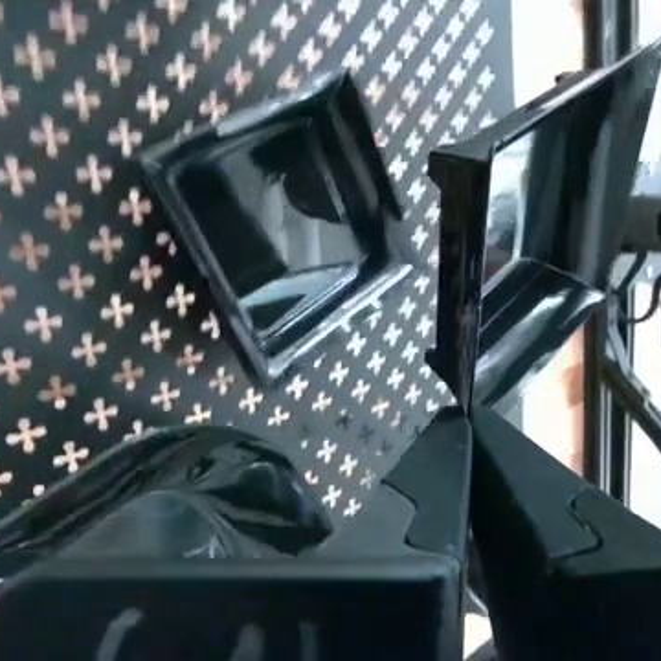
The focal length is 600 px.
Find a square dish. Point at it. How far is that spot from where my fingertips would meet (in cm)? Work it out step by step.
Where the fingertips would meet: pixel (473, 440), depth ≈ 11.0 cm
Square dish: pixel (278, 210), depth ≈ 16.1 cm
Forward = object depth - fingertip depth = 16.1 - 11.0 = 5.1 cm
Right of the fingertips ≈ -4.8 cm
Down from the fingertips ≈ -5.3 cm
Straight-line distance = √(forward² + right² + down²) = √(5.1² + (-4.8)² + (-5.3)²) = 8.8 cm
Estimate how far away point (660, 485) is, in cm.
73.0
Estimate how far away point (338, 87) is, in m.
0.162
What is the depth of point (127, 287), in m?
0.144
